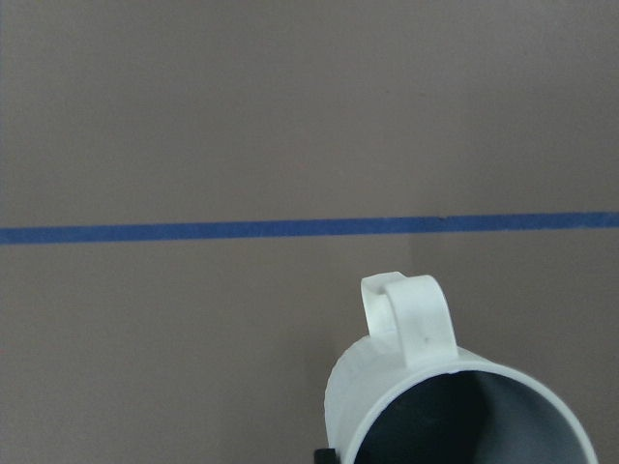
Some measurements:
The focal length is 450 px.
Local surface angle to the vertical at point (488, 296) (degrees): 90
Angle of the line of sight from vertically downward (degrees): 2
